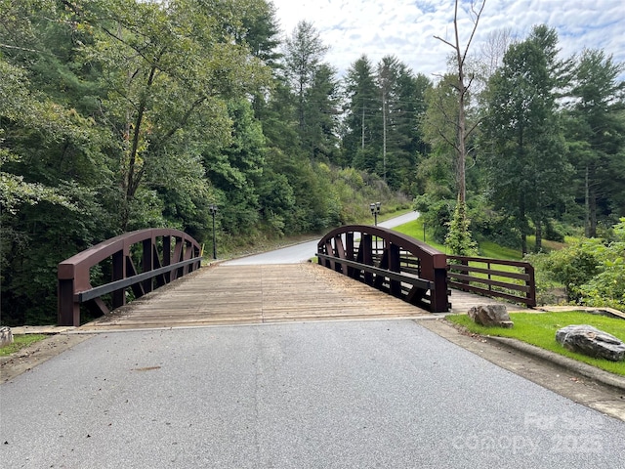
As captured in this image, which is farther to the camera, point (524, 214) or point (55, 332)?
point (524, 214)

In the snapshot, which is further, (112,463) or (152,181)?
(152,181)

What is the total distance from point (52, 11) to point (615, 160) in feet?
127

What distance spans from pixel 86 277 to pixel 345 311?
3.76 meters

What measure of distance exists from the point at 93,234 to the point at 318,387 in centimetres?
1040

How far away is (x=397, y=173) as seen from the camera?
2014 inches

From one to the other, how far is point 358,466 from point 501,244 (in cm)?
2938

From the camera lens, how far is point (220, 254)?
2520 centimetres

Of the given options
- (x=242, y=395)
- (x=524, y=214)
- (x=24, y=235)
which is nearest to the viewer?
(x=242, y=395)

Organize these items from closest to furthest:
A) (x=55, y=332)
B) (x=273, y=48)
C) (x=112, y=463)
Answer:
(x=112, y=463)
(x=55, y=332)
(x=273, y=48)

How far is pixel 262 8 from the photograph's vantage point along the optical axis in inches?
567

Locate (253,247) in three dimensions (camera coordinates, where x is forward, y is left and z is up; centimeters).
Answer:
(2836, 417, -93)

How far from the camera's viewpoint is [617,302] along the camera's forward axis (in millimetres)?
7777

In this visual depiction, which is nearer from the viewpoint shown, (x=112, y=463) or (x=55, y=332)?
(x=112, y=463)

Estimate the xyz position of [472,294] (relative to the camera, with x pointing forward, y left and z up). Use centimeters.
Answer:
(880, -350, -132)

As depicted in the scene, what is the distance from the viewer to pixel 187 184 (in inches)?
460

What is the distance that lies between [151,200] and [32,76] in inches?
204

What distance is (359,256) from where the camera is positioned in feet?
31.8

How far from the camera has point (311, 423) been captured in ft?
8.45

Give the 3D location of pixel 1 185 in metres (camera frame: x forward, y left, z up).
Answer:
(6.40, 4.96, 0.79)

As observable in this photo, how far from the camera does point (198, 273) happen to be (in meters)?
13.1

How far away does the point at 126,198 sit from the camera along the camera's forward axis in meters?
11.1

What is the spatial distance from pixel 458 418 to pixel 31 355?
414 cm
